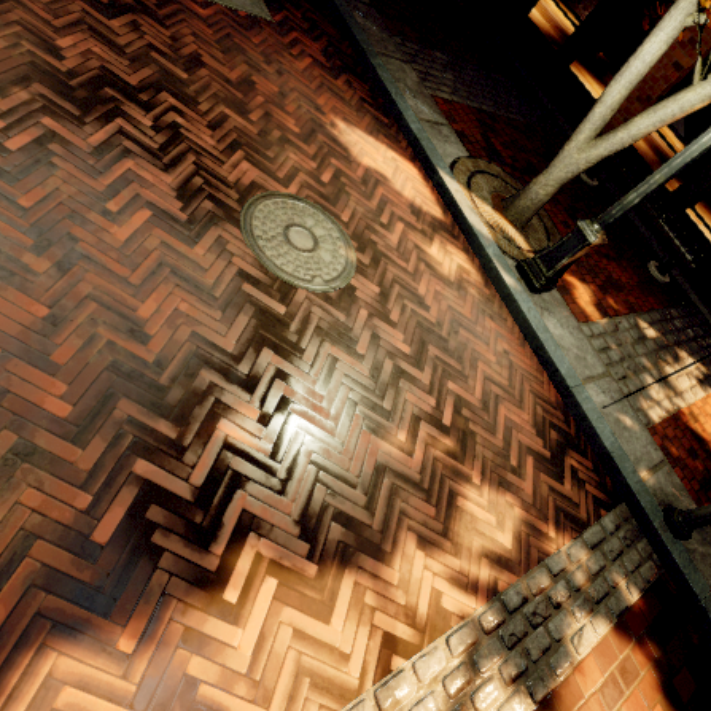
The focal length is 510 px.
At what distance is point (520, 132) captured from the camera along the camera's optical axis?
26.1 feet

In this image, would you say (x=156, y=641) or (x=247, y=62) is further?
(x=247, y=62)

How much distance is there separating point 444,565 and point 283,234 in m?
2.72

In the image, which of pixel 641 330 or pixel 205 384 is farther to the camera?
pixel 641 330

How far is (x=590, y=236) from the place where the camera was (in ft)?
16.1

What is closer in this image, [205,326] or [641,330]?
[205,326]

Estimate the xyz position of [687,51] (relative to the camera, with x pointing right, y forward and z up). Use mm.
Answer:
(5075, 7510, 4652)

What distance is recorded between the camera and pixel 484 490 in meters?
3.88

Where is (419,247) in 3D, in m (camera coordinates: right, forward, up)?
(0.64, 5.05, 1.10)

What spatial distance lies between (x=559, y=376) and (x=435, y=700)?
10.2ft

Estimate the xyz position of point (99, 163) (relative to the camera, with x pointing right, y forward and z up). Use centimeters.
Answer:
(-180, 352, 136)

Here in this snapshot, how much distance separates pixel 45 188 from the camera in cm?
320

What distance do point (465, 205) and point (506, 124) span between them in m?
3.11

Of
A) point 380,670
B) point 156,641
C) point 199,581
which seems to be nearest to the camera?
point 156,641

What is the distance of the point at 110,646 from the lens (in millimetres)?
2286

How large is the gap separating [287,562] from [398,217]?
3519mm

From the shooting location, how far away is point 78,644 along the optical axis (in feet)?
7.32

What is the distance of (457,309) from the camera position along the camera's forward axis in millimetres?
4861

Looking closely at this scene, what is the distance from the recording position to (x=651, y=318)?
6806 mm

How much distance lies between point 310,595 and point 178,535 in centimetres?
79

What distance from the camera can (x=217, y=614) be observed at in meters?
2.56

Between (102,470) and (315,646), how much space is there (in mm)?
1422

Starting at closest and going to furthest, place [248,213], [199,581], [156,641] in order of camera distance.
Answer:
[156,641] < [199,581] < [248,213]
